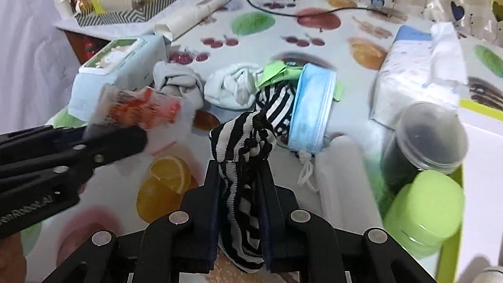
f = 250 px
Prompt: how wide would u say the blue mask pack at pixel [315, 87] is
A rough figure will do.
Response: 0.03m wide.

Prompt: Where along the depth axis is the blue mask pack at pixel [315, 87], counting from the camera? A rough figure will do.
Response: Estimated at 0.23m.

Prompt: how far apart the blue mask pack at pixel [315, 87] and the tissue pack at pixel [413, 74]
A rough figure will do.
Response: Around 0.10m.

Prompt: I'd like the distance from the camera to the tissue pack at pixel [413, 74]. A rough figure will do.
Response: It's roughly 0.19m from the lens.

